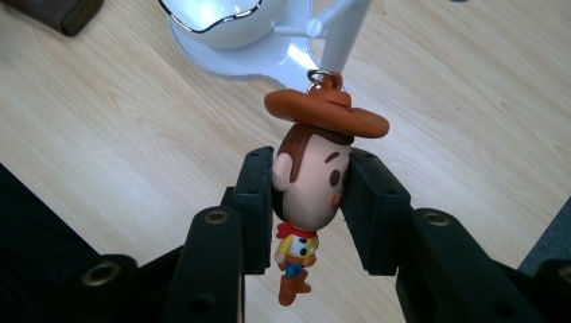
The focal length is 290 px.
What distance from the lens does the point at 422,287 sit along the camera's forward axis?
6.4cm

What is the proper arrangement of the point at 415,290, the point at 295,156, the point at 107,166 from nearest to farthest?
the point at 415,290
the point at 295,156
the point at 107,166

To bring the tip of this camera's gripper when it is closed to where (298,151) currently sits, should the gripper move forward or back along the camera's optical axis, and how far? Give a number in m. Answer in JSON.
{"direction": "back", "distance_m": 0.021}

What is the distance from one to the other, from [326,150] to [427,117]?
292 millimetres

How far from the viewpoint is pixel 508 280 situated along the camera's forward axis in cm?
5.2

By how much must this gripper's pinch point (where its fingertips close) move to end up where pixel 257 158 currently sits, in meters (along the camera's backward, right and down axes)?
(0.015, -0.018, -0.008)

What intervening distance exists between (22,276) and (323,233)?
0.36m

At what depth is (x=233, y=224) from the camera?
6.9 cm

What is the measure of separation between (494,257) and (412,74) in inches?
8.83

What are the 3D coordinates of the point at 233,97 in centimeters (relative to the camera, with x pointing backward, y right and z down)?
(-33.8, -5.9, -7.4)

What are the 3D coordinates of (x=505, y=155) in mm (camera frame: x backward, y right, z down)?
(-332, 252, -7)

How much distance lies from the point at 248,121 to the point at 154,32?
158mm

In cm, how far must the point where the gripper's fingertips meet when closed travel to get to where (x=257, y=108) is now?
23.8

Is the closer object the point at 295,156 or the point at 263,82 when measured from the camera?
the point at 295,156

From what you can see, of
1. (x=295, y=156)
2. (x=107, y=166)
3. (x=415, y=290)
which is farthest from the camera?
(x=107, y=166)

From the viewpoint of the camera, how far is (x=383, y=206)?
7.5 centimetres

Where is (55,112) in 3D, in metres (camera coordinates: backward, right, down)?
(-0.337, -0.266, -0.057)

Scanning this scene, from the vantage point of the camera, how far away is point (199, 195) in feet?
1.07

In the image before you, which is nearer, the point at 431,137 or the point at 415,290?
the point at 415,290

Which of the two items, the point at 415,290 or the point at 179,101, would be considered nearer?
the point at 415,290

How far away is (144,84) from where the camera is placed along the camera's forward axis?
1.116 ft

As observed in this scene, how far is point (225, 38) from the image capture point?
274 mm

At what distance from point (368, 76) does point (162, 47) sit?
245 mm

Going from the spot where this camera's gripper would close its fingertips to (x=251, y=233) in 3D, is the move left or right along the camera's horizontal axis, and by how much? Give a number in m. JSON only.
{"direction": "left", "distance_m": 0.018}

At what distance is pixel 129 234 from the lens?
32.0 cm

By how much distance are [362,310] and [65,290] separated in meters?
0.32

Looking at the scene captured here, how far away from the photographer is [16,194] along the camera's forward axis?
353 mm
